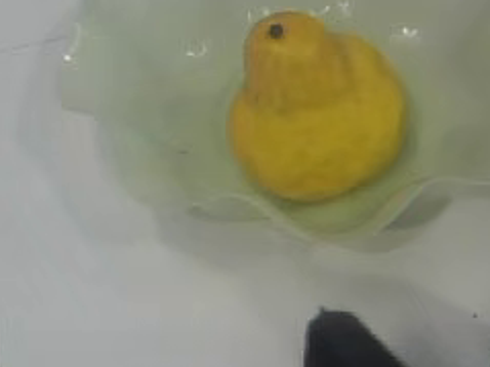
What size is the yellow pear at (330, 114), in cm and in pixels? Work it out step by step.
True size: about 7.0 cm
Opposite edges: (238, 92), (405, 132)
Size in the image = sqrt((405 - 238)^2 + (132 - 92)^2) = 172 px
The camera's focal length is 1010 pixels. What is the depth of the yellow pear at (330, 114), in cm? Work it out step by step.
Depth = focal length * true size / size in the image = 1010 * 7.0 / 172 = 41.1 cm
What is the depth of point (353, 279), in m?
0.409
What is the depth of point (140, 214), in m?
0.445
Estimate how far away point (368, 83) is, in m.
0.402
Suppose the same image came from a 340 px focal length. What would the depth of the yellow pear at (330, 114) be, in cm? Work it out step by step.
Depth = focal length * true size / size in the image = 340 * 7.0 / 172 = 13.8 cm
